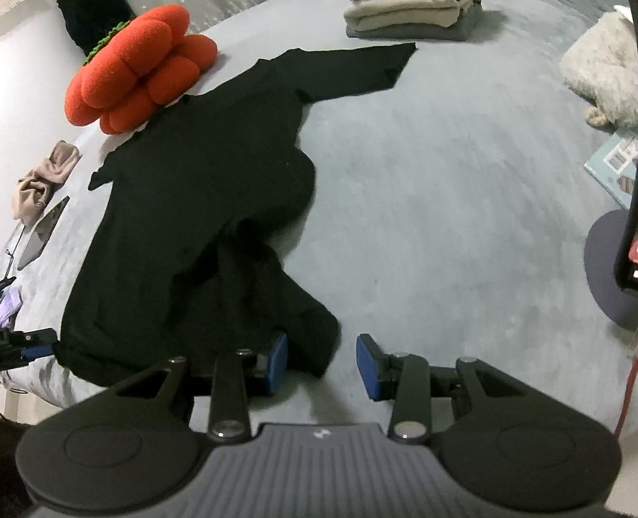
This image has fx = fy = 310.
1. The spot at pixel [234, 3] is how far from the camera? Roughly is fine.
roughly 1.69 meters
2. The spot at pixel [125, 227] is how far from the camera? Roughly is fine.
roughly 0.34 meters
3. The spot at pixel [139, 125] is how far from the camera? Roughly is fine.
roughly 0.60 meters
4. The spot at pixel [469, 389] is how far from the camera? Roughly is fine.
roughly 0.07 meters
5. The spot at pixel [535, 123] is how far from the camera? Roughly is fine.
roughly 0.20 meters
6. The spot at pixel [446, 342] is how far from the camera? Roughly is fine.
roughly 0.15 meters
